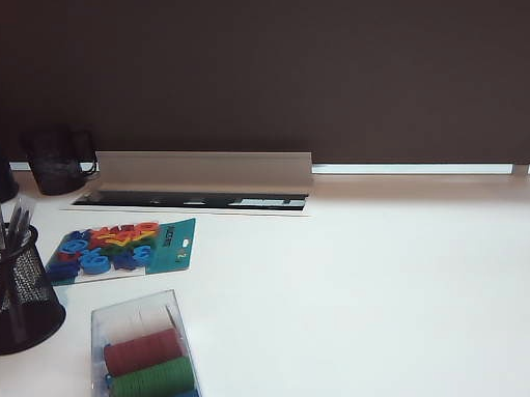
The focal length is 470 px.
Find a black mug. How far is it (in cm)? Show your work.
Location: (49, 146)
Endpoints: (52, 127), (68, 191)
Span in pixels = √((68 - 52)² + (191 - 127)²) = 66 px
True span ≈ 10.5 cm
Depth = focal length · true span / span in pixels = 470 · 10.5 / 66 = 74.8 cm
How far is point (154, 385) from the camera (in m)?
0.355
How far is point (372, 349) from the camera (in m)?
0.423
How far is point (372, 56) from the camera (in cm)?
67.0
